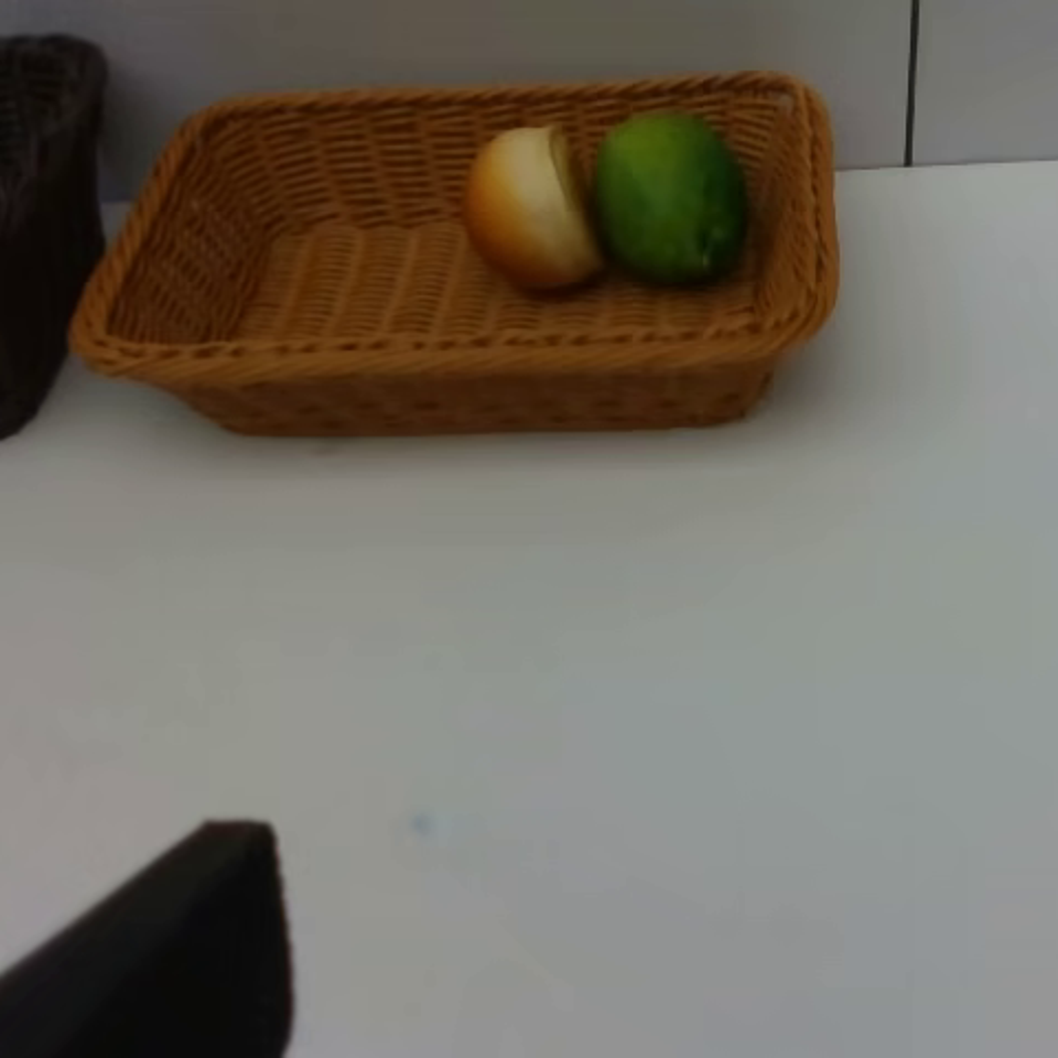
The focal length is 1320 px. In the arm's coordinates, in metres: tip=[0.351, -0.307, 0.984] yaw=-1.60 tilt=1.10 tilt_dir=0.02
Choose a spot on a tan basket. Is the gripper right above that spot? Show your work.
Tan basket: pixel (437, 375)
Going straight down, the gripper lands: below the image
Offset right in the image ~ -0.113 m
Offset up in the image ~ 0.289 m
Image right, in the arm's axes = (cos(yaw), sin(yaw)) = (cos(-1.60), sin(-1.60)) = (-0.029, -1.000)
Image up, in the arm's axes = (-sin(yaw), cos(yaw)) = (1.000, -0.029)
Move = offset right * image right + offset up * image up = -0.113 * (-0.029, -1.000) + 0.289 * (1.000, -0.029) = (0.292, 0.105) m
Target = tip + move = (0.351, -0.307) + (0.292, 0.105) = (0.643, -0.202) m
Length of the move = sqrt(0.292**2 + 0.105**2) = 0.310 m
Lined up (within 0.02 m)? 0.310 >= 0.02, so no
